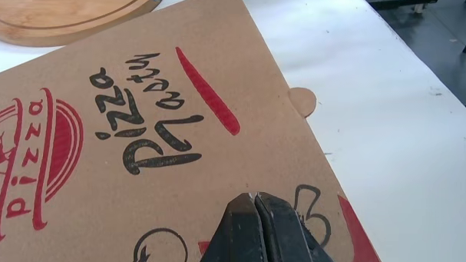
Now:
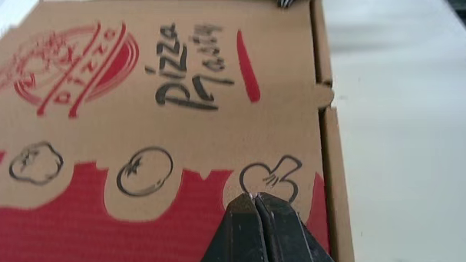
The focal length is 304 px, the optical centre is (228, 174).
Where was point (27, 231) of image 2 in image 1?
out of view
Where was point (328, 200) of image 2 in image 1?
moved
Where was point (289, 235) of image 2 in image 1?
on the gripper
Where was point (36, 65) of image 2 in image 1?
out of view
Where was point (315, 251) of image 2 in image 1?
on the gripper
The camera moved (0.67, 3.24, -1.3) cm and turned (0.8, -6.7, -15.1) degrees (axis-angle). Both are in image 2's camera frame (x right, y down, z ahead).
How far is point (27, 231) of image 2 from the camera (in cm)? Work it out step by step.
Same point in image 1: out of view, so can't triangulate
Depth ~ 10.9 cm
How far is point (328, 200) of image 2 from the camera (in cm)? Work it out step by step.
Same point in image 1: it moved, so can't triangulate
Depth ~ 11.3 cm
